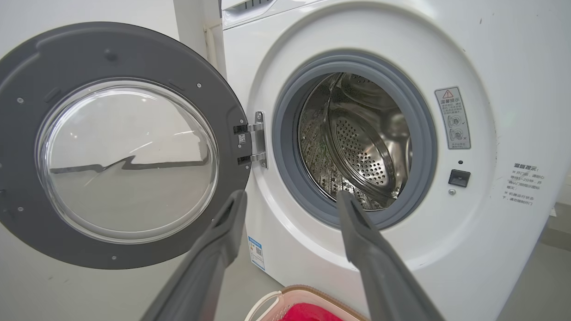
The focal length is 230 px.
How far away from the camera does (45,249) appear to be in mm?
342

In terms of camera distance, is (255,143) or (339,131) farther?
(339,131)

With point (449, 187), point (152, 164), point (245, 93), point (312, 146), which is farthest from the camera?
point (312, 146)

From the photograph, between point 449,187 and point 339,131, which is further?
point 339,131

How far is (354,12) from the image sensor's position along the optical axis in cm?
31.9

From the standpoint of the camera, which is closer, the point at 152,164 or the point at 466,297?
the point at 466,297

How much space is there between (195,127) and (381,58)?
1.101ft

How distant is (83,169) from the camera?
350mm

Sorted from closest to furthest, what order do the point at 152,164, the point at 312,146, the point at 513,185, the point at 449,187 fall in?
the point at 513,185 < the point at 449,187 < the point at 152,164 < the point at 312,146

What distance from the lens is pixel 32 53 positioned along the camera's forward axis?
29.1cm

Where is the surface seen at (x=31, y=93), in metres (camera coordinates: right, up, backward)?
(-0.363, 0.096, -0.299)

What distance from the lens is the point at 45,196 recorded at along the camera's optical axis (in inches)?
13.00

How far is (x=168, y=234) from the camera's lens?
457 mm

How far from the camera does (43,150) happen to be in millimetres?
319

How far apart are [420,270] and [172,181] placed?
0.457 meters

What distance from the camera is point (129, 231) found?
41.5 cm

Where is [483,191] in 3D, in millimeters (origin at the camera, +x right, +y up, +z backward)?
(250, -39, -283)

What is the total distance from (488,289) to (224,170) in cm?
47.9

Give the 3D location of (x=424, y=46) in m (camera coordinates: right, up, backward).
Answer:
(0.174, 0.143, -0.281)

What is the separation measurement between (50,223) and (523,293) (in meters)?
0.688

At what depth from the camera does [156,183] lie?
415mm

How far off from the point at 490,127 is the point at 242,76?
43.6 cm

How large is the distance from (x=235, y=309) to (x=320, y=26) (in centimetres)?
69.3
